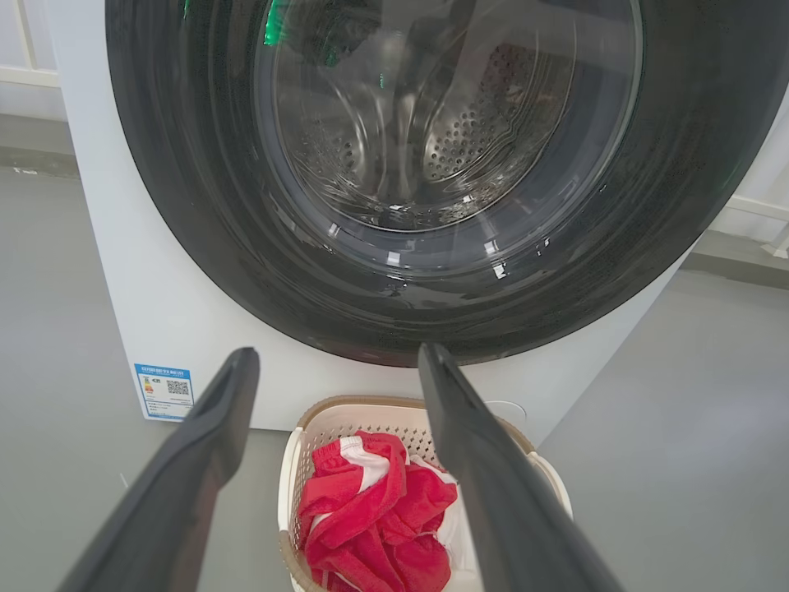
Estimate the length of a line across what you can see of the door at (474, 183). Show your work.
Physical size ~ 50.4 cm
Opposite edges: (145, 183), (739, 183)
Apparent size = 739 - 145 = 594 px
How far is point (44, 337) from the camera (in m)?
0.693
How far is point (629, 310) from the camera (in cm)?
46.2
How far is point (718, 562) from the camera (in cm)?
54.8
